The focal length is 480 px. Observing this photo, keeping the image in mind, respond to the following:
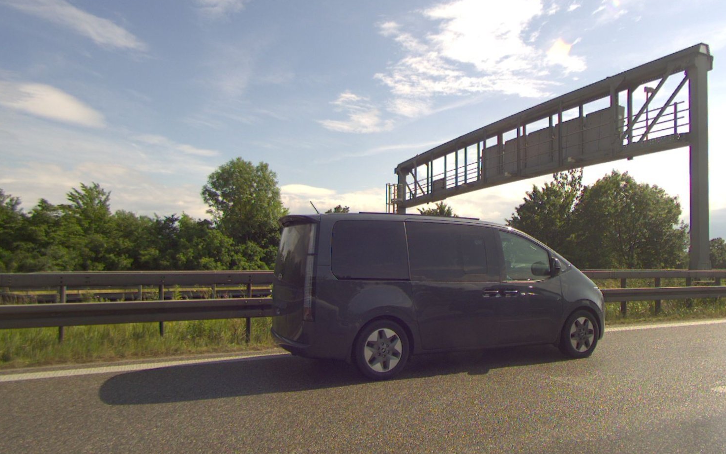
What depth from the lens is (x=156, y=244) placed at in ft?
103

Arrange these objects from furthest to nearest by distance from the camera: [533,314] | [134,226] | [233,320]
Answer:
[134,226]
[233,320]
[533,314]

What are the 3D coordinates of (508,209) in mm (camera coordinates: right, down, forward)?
(13158, -1520, 43126)

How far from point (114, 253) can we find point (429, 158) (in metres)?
20.1

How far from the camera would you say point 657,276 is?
1434 centimetres

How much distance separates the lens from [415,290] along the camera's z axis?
19.2ft

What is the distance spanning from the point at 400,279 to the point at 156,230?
99.2 feet

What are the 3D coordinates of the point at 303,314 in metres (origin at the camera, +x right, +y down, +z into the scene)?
(-0.66, 0.93, 5.34)

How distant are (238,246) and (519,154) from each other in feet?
61.9

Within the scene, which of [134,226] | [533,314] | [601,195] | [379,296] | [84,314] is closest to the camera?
[379,296]

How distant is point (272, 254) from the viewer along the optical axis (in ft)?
17.9

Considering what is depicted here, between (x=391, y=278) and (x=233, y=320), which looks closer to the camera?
(x=391, y=278)

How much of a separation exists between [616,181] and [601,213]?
16.2ft

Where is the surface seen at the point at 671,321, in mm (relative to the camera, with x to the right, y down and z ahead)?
(6749, 1991, 10198)

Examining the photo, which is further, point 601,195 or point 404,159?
point 601,195

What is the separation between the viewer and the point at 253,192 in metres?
33.6

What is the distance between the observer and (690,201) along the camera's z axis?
14.8 meters

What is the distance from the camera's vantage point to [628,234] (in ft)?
170

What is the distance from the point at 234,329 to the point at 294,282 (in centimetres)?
366

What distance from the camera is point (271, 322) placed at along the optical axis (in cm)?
526

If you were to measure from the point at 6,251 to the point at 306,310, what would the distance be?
103ft

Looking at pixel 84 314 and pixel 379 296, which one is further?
pixel 84 314

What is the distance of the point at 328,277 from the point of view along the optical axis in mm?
5570
